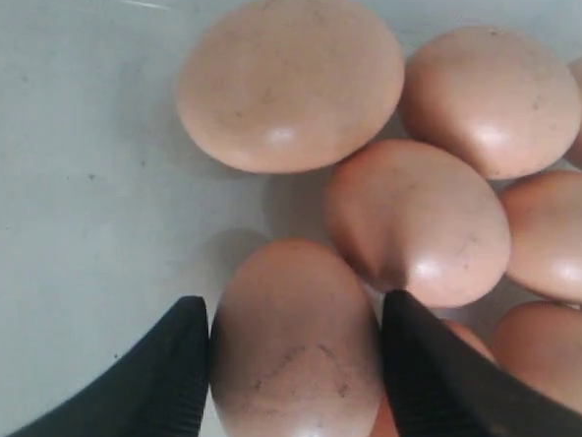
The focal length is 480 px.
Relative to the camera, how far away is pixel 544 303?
0.16 meters

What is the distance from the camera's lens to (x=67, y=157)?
4.94 inches

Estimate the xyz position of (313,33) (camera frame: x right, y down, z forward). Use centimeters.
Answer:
(0.5, -4.1, 10.7)

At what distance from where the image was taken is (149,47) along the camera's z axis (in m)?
0.13

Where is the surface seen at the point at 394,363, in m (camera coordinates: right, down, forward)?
(0.023, 0.032, 0.109)

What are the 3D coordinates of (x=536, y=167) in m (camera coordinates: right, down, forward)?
(0.072, -0.015, 0.143)

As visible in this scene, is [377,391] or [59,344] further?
[59,344]

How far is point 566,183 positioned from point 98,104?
0.14m

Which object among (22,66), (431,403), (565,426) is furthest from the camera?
(22,66)

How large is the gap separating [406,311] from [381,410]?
0.101ft

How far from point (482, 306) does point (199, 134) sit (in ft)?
0.38

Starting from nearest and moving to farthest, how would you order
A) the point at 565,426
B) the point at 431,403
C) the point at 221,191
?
1. the point at 565,426
2. the point at 431,403
3. the point at 221,191

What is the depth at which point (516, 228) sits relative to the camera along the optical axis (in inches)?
5.81

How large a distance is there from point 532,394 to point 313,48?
78 mm

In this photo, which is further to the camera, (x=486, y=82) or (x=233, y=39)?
(x=486, y=82)

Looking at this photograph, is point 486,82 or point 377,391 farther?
point 486,82

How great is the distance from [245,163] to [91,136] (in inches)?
1.78

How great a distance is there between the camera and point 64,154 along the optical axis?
12.5 centimetres

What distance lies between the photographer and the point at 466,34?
136 mm

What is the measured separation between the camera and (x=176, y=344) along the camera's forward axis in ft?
0.31

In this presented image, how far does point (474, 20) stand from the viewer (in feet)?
0.59

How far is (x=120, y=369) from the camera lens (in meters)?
0.09
